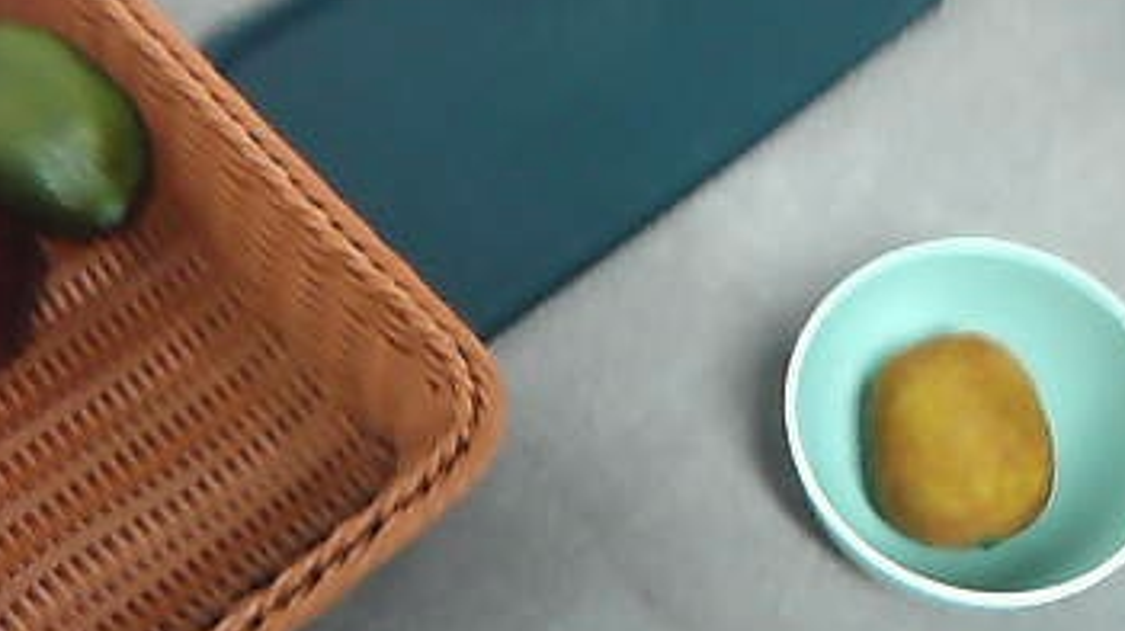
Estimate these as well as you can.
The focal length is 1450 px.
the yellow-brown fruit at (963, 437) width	0.057 m
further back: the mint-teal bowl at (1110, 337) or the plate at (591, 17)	The plate
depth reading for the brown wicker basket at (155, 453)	0.468 m
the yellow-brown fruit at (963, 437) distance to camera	0.445 m
